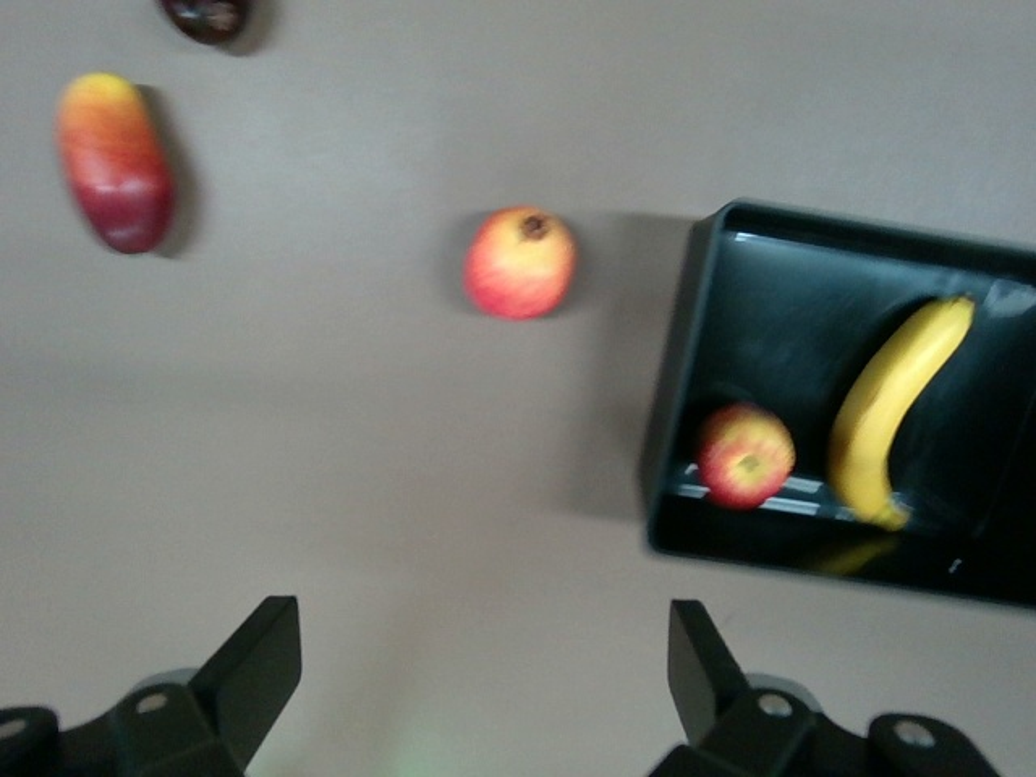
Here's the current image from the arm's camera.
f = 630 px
### If the aim is to nudge the apple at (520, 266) so it ends up nearer the banana, should the gripper contact the apple on its right or left side from the camera's perspective?
left

### If a cursor moved straight across the picture from right to left, would it pass the banana before the apple?
yes

